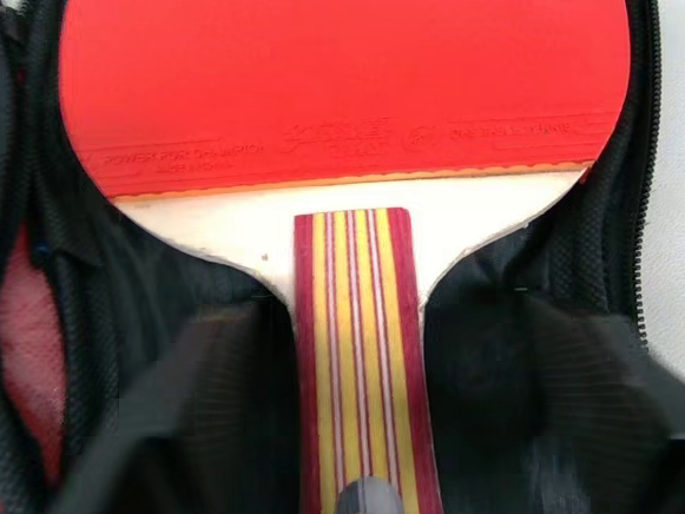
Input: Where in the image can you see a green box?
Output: Not in the image.
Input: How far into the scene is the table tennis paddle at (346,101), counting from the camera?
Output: 117mm.
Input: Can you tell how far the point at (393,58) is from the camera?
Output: 120mm.
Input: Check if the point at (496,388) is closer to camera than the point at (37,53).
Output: Yes.
